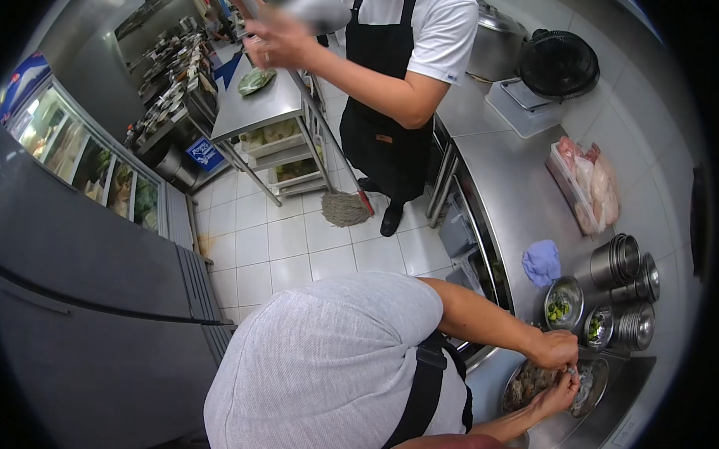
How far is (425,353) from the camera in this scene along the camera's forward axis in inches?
7.53

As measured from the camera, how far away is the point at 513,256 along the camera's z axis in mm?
602

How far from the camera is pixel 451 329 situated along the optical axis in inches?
12.80

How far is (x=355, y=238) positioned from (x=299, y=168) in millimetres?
606

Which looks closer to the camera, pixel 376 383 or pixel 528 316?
pixel 376 383

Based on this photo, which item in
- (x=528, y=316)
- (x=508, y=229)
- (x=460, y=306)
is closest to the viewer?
(x=460, y=306)

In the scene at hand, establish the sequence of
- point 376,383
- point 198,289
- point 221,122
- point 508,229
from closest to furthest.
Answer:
point 376,383 → point 508,229 → point 221,122 → point 198,289

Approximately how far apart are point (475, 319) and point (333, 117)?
86.19 inches

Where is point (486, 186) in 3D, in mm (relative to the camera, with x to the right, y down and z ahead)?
(421, -123, 699)

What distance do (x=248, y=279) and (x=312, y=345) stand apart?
1727 millimetres

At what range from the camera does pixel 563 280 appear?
516mm

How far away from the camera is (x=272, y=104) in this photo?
983 mm

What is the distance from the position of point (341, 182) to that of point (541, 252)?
1.47 metres

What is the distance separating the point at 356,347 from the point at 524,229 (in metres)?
0.72

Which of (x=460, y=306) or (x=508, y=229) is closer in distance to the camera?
(x=460, y=306)

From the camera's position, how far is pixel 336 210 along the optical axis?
1653 millimetres

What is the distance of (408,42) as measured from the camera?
40.7cm

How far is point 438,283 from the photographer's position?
0.35 metres

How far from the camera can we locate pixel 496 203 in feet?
2.22

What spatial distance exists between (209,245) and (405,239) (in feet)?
5.27

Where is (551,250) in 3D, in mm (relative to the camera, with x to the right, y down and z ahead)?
(596, 81, 554)

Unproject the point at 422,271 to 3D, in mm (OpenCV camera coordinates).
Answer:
(400, 295, 1453)

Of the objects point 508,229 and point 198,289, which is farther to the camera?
point 198,289
